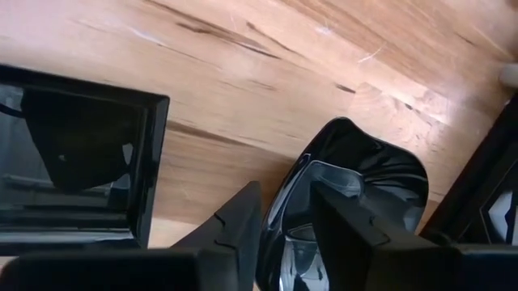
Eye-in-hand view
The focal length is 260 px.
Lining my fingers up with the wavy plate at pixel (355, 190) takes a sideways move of 3.3 centimeters to the right.
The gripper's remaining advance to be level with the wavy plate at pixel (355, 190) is 1.5 centimeters.
